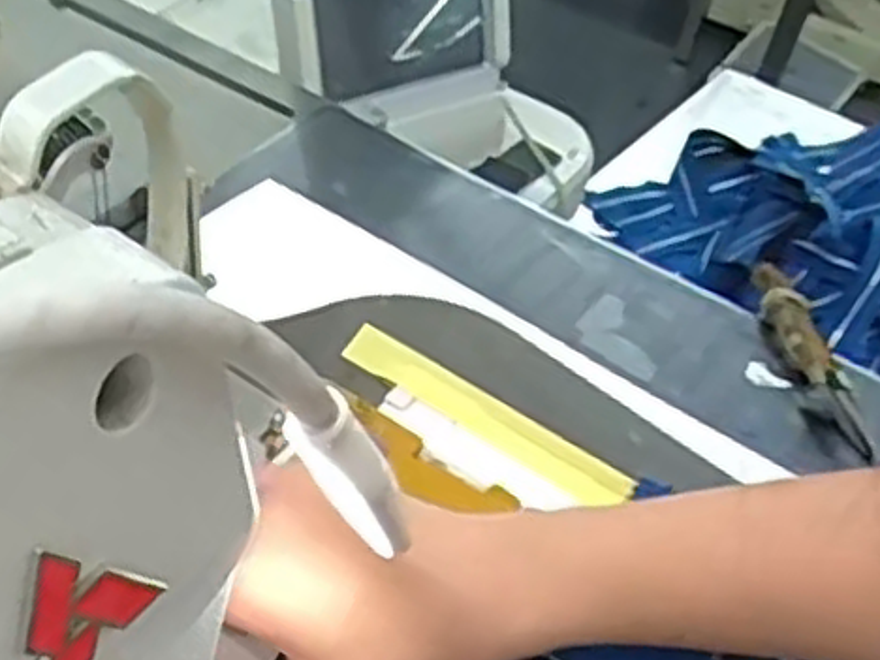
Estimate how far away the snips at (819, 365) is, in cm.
52.6
